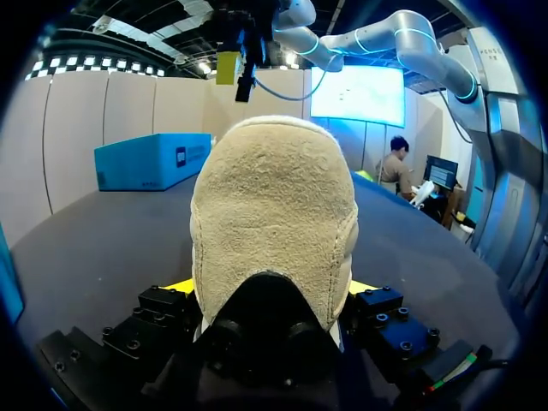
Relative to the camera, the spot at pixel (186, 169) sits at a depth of 0.49 m.
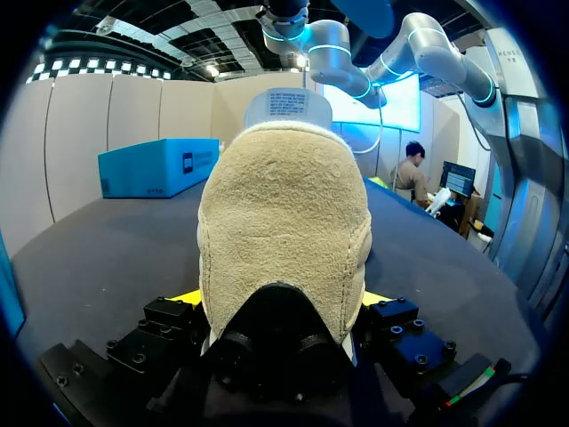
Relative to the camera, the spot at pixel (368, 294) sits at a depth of 0.10 m.
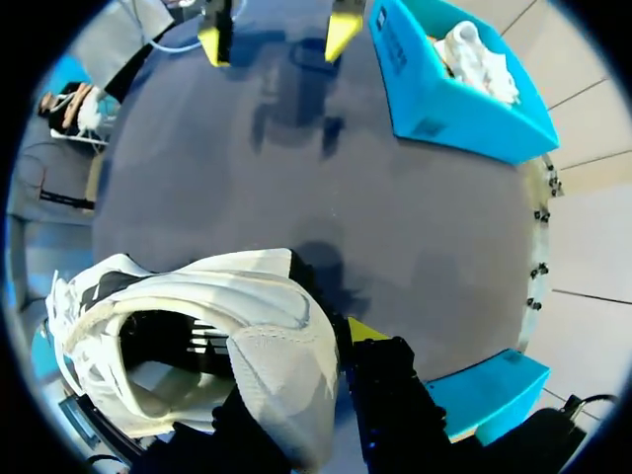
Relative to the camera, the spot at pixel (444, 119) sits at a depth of 0.20 m.
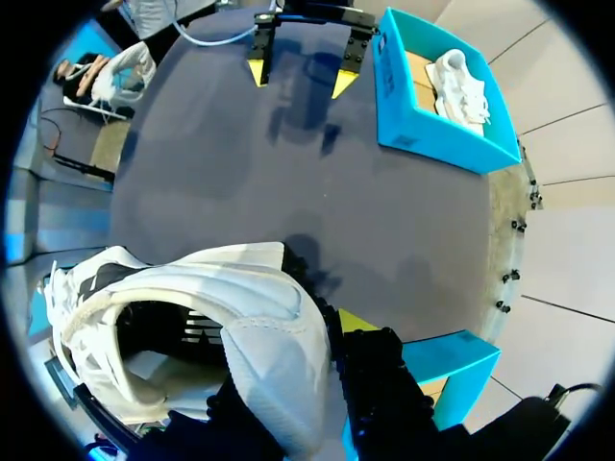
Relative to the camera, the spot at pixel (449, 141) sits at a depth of 0.28 m.
